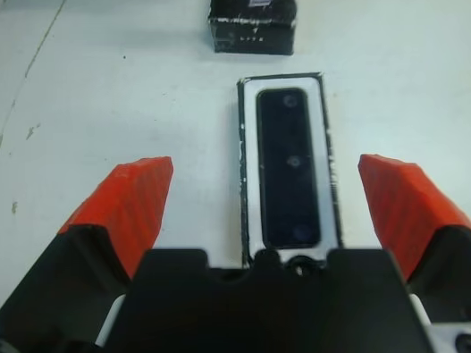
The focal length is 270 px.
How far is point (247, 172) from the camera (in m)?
0.137
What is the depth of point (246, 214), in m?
0.132
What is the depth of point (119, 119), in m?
0.167
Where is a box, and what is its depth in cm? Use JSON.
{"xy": [248, 174], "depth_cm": 13.6}
